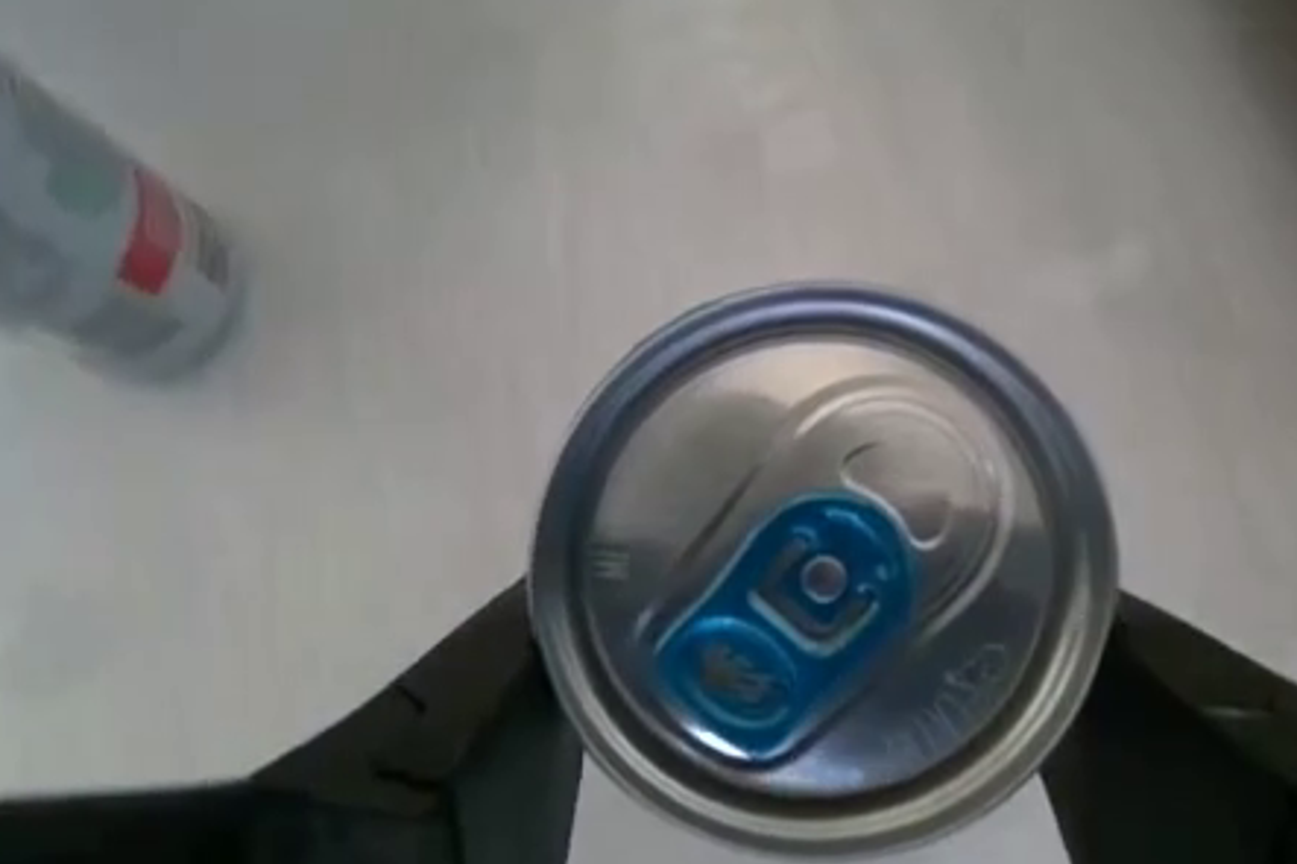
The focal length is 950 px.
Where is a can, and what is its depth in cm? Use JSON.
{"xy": [824, 590], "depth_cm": 7.4}
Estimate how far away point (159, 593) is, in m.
0.266
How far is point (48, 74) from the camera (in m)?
0.312
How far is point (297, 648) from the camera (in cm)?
25.8
